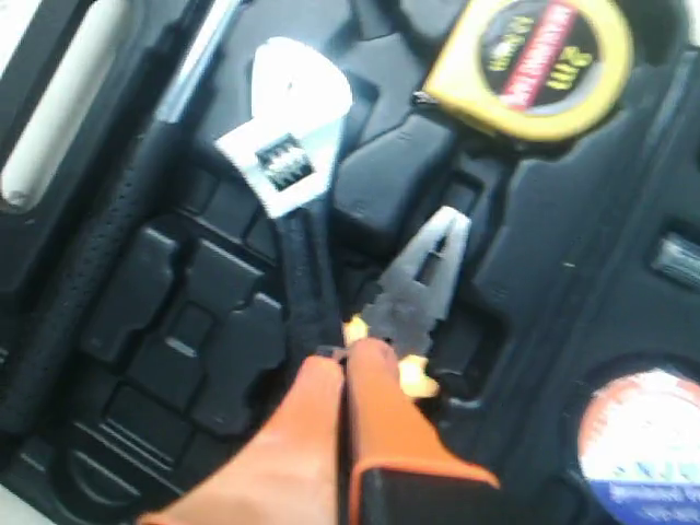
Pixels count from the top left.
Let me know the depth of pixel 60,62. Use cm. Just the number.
19.6
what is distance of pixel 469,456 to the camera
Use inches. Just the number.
6.9
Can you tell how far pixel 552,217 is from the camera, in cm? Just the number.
17.6
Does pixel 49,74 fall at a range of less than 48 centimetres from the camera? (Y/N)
Y
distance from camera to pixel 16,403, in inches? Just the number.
7.8
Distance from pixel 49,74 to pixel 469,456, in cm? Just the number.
19.7
